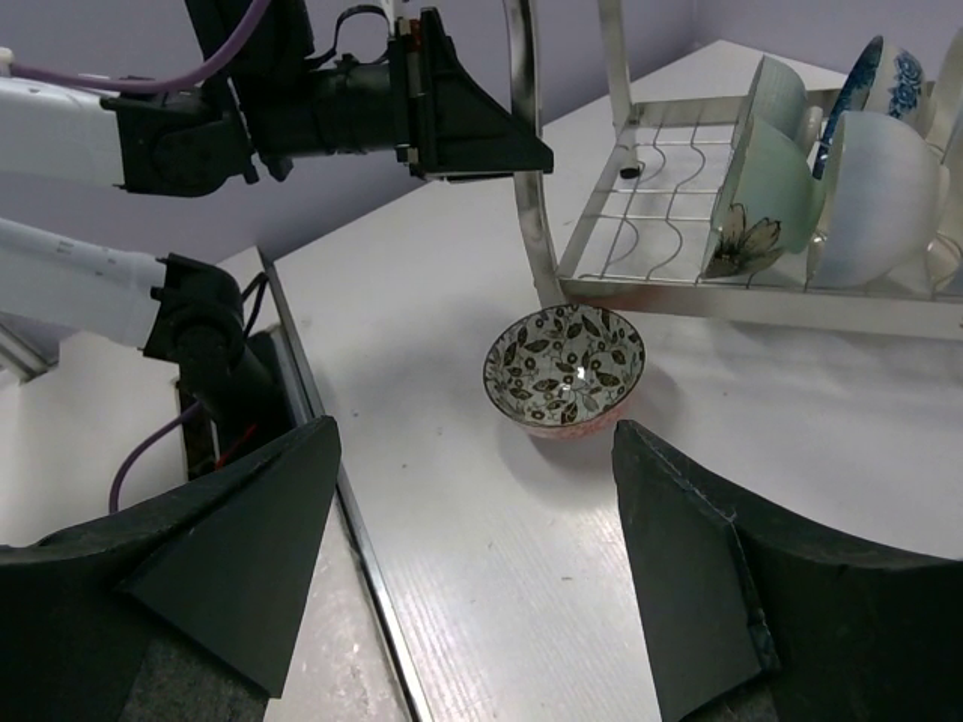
Does the blue-flowered bowl @ (884, 83) lie on the left-hand or right-hand side of the gripper?
right

If the end effector travels 50 cm straight along where it's pointed, does it stop short of the blue-flowered bowl @ (884, 83)?
no

